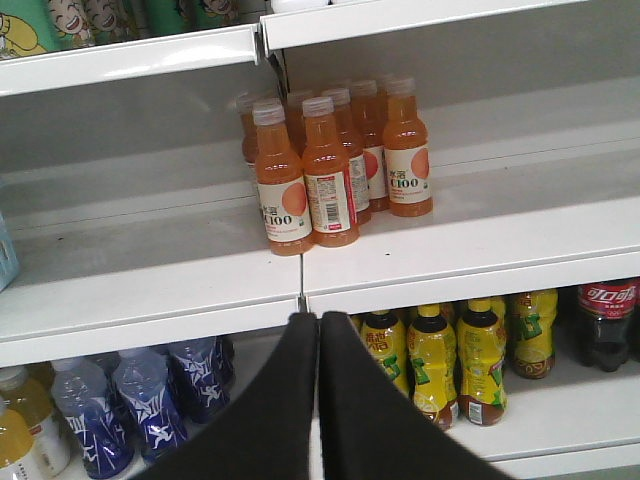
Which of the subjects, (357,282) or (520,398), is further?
(520,398)

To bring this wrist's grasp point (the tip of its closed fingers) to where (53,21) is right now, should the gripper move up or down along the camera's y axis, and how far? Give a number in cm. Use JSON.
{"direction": "up", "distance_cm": 24.4}

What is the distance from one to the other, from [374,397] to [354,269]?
0.534m

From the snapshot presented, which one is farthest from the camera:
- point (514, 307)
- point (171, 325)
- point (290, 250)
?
point (514, 307)

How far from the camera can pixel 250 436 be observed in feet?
0.222

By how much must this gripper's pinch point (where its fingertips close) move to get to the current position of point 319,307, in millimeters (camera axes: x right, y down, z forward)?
(2, 67, 457)

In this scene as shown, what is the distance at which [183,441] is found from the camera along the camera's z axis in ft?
2.474

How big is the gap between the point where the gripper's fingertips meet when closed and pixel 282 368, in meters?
0.033

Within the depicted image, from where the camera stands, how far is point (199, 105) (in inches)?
32.41

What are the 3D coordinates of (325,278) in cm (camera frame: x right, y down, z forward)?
(0.9, 6.5, 60.2)

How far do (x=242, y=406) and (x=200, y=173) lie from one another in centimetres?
82.1

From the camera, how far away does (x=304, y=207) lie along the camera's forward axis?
25.90 inches

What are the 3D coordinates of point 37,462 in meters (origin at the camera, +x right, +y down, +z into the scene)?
(-0.389, 0.331, 0.691)

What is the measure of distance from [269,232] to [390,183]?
198 mm

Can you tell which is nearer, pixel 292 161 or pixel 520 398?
pixel 292 161

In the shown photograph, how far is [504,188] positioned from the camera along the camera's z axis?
785 mm

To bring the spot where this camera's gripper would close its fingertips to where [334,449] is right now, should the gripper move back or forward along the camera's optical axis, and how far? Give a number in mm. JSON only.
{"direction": "back", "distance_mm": 48}

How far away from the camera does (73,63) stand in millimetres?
455

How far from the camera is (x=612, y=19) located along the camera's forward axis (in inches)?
31.04

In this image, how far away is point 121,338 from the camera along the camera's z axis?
578 millimetres

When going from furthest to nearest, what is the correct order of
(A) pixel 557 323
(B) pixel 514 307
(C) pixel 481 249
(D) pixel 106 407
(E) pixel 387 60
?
1. (A) pixel 557 323
2. (E) pixel 387 60
3. (B) pixel 514 307
4. (D) pixel 106 407
5. (C) pixel 481 249

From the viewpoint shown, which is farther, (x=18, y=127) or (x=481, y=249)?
(x=18, y=127)

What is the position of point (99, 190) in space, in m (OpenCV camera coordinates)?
(-0.382, -0.060, 0.871)

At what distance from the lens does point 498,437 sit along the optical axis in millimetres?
708

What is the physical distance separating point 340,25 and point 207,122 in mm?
433

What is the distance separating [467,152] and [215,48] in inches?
21.43

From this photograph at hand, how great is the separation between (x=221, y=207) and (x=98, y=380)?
0.337 metres
